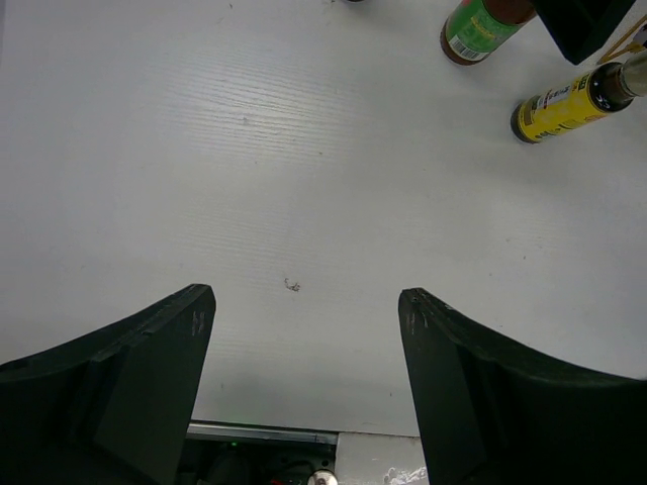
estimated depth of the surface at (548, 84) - 39.1 cm.
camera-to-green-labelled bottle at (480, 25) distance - 31.6 cm.
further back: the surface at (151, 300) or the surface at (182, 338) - The surface at (151, 300).
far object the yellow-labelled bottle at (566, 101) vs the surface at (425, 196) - The surface at (425, 196).
